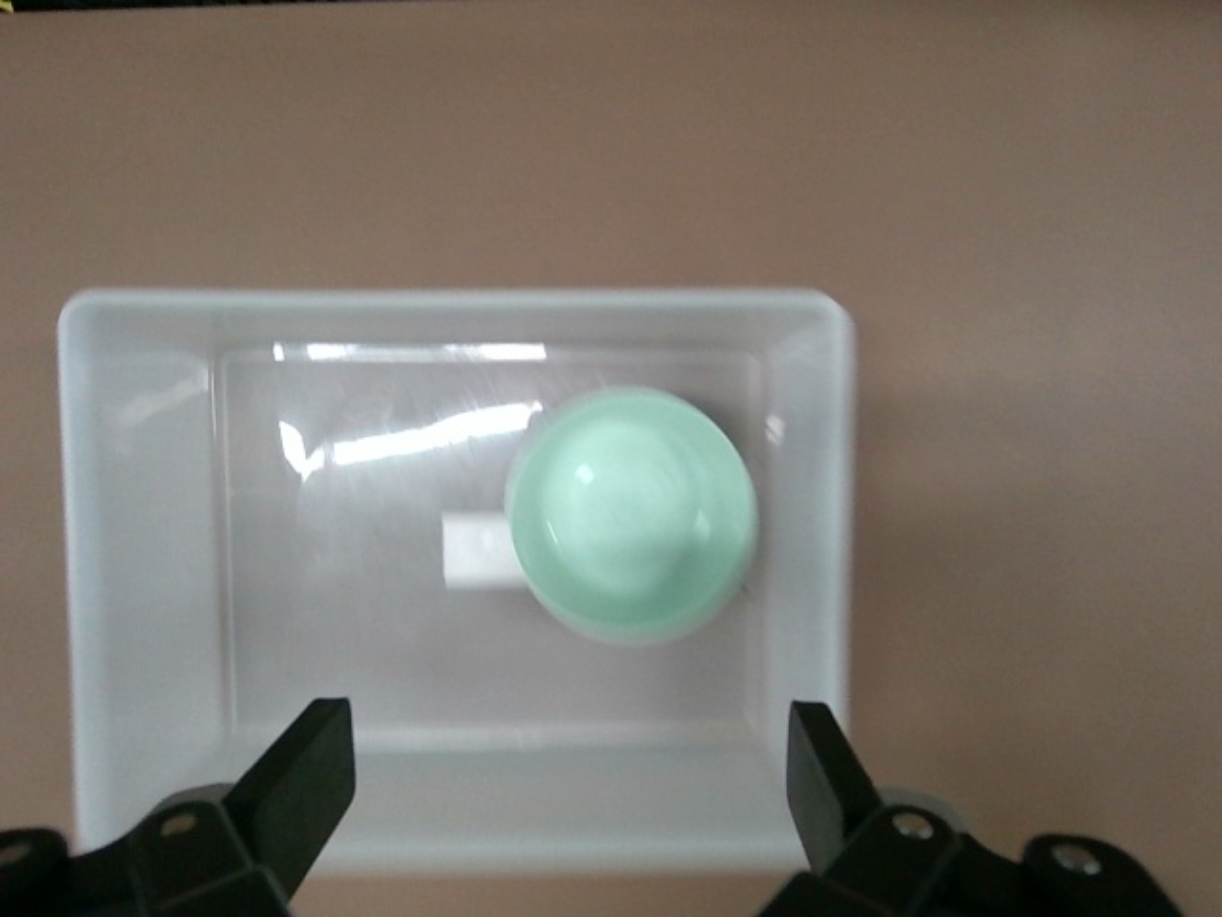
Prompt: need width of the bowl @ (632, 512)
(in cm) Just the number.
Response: 12.9

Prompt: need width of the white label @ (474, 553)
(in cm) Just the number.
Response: 3.7

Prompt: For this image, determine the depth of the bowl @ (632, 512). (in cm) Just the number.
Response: 39.8

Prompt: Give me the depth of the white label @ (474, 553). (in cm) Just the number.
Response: 40.1

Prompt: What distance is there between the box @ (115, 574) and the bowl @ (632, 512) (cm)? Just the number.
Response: 24.2

